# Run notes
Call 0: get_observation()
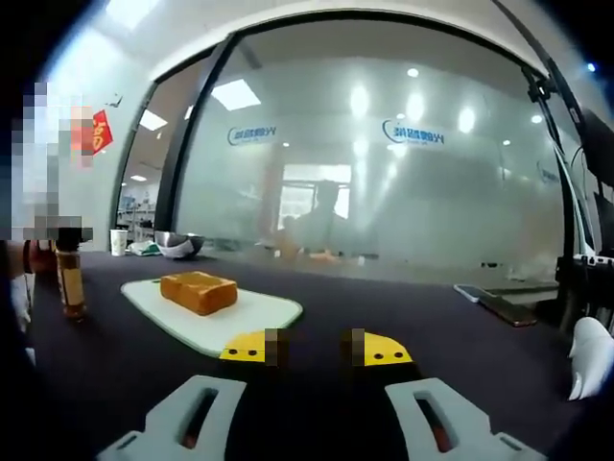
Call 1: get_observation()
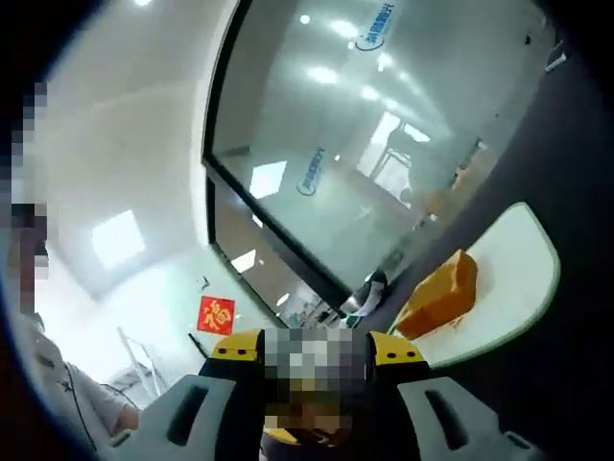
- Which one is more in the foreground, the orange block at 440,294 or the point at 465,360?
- The point at 465,360
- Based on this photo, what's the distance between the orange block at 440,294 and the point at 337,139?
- 668 millimetres
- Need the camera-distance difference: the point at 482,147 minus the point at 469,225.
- 64 millimetres
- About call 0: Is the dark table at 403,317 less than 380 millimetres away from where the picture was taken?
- Yes
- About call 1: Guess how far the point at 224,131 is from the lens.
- 1114 millimetres
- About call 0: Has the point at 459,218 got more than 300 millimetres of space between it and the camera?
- Yes
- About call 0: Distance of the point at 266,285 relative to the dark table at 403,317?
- 300 millimetres
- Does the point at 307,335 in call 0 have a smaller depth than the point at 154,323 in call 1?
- Yes
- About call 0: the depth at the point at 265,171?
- 744 millimetres
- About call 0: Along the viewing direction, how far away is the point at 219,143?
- 795 millimetres
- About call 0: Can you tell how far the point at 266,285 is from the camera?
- 445 millimetres
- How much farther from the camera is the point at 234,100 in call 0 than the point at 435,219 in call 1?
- 193 millimetres
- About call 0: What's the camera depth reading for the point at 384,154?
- 659 millimetres
